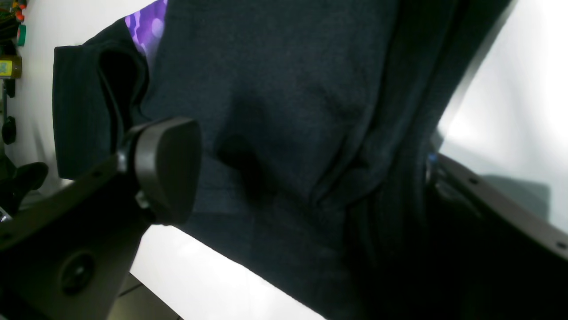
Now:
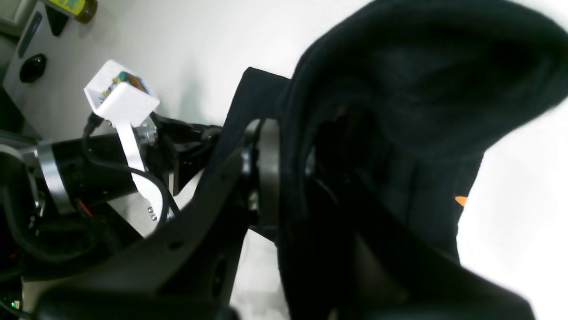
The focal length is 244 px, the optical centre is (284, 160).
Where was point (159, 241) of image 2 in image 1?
on the gripper
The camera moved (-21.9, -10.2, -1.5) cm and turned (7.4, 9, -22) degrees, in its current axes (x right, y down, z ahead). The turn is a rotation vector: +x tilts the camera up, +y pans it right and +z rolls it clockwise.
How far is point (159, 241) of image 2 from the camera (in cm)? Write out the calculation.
Match in image 1: it moves with the camera, so can't triangulate
Estimated depth ~ 5.9 cm
